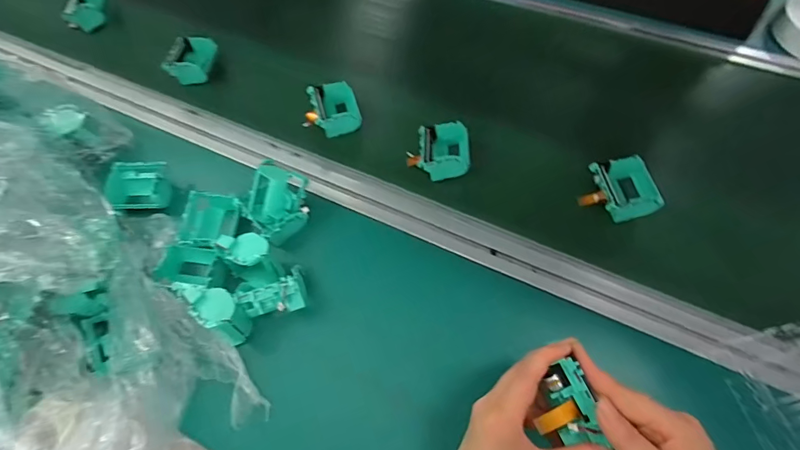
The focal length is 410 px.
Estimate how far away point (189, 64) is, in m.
0.633
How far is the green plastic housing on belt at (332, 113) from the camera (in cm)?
57.8
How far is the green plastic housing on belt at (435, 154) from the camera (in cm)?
52.9
